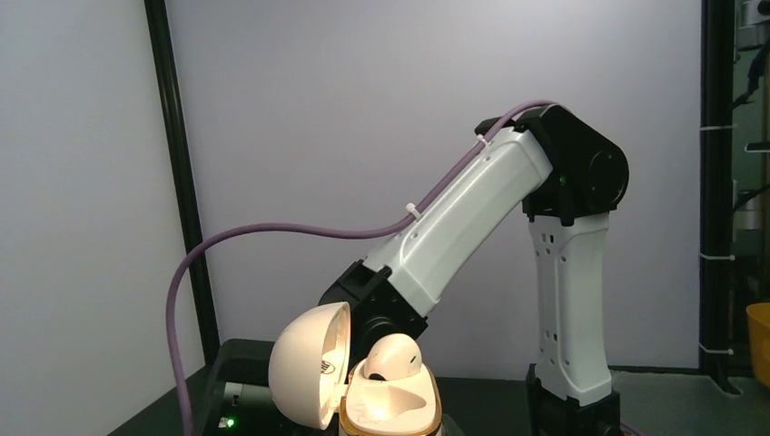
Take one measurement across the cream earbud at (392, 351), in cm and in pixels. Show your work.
Real size ≈ 2.6 cm
Edges: (392, 334), (392, 380)
Apparent size = 380 - 334 = 46 px
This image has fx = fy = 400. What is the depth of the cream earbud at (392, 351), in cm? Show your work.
Depth = focal length · real size / apparent size = 400 · 2.6 / 46 = 22.6 cm
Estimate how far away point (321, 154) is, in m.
0.811
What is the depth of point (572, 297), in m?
0.375
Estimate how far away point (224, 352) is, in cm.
26.9
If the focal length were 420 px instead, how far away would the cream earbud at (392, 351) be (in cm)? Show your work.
Depth = focal length · real size / apparent size = 420 · 2.6 / 46 = 23.7 cm
